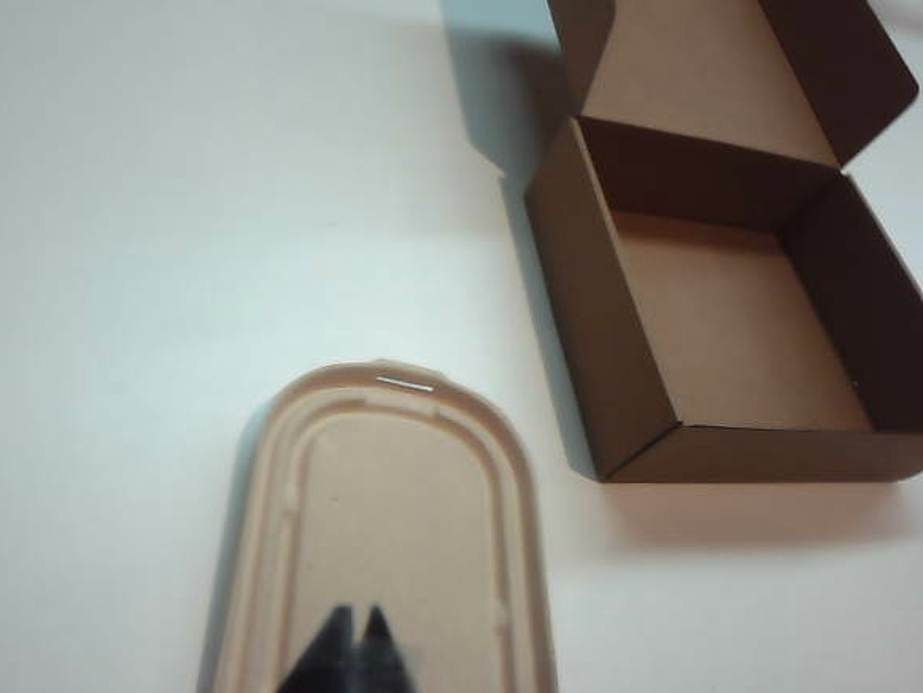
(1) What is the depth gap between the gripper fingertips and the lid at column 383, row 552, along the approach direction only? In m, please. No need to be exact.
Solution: About 0.15 m, forward only.
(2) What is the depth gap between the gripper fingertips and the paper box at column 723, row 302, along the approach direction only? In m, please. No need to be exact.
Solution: About 0.34 m, forward only.
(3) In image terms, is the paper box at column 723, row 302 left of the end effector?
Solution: No.
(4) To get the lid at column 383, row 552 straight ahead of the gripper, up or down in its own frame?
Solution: Move down.
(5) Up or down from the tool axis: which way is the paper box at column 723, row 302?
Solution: Go down.
